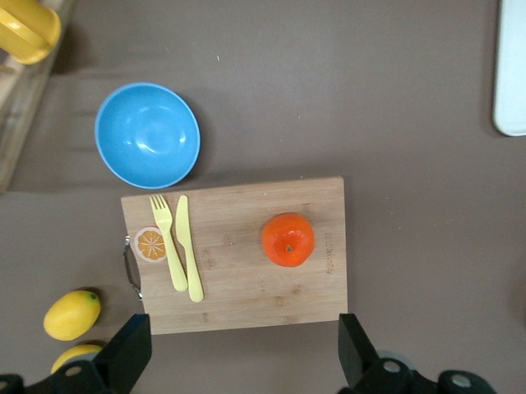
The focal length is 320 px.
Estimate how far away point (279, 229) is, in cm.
43.0
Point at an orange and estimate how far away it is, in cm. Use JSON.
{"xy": [288, 237], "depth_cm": 42.5}
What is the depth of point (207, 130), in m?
0.458
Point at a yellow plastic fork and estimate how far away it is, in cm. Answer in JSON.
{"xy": [163, 217], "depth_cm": 46.8}
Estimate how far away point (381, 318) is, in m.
0.532
